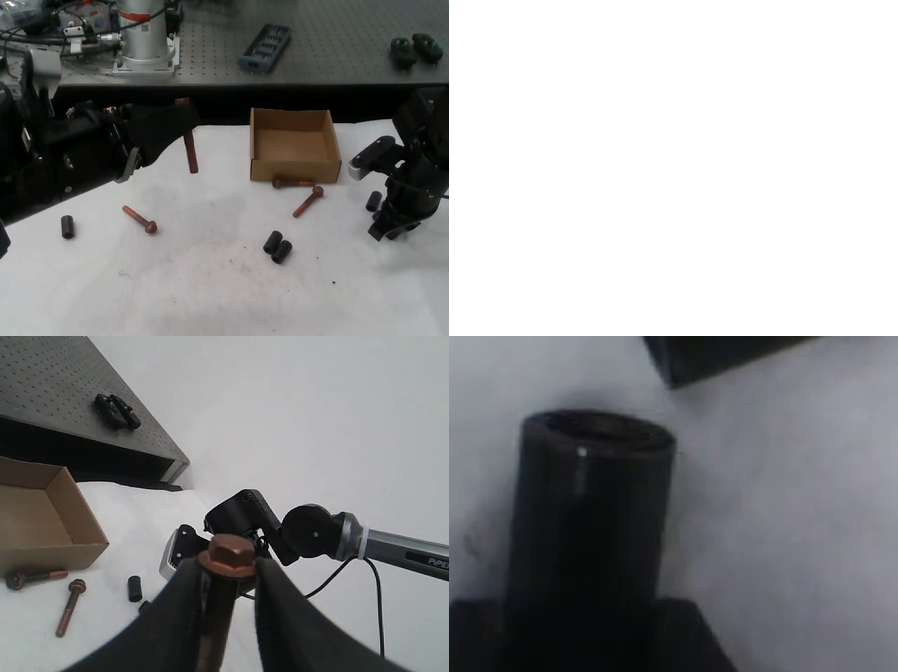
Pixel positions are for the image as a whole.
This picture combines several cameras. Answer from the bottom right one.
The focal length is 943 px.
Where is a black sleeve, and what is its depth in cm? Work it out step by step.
Location: (587, 540)
Edge pixels: (507, 561), (657, 580)
Span in the image = √((657 − 507)² + (580 − 561)²) = 151 px
Real span ≈ 1.7 cm
Distance from the camera = focal length × real span / span in the image = 943 × 1.7 / 151 = 10.6 cm
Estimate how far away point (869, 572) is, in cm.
13.0
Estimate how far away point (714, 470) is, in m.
0.12
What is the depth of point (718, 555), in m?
0.13
